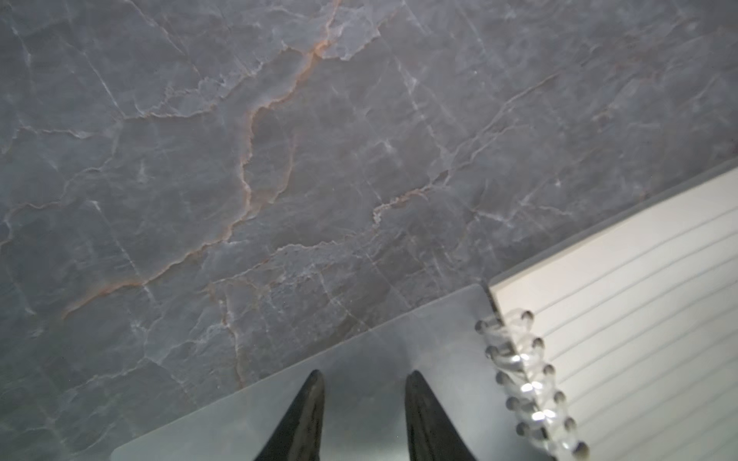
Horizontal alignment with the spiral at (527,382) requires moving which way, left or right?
Going by the photo, right.
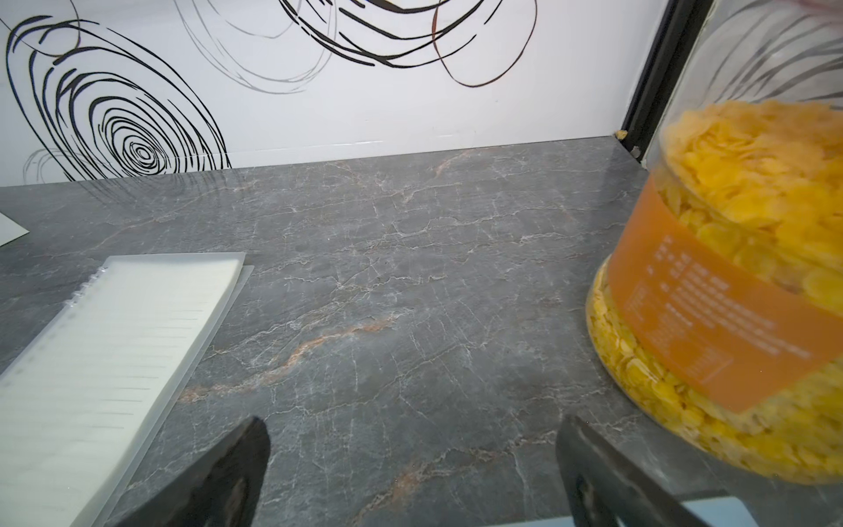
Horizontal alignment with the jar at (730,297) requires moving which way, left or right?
Going by the photo, right.
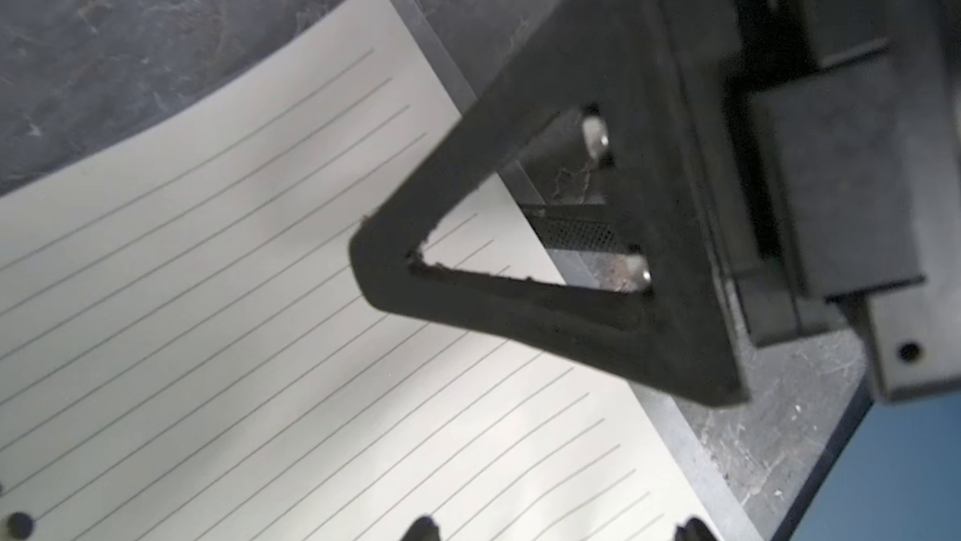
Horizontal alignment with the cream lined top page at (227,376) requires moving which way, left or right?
Going by the photo, left.
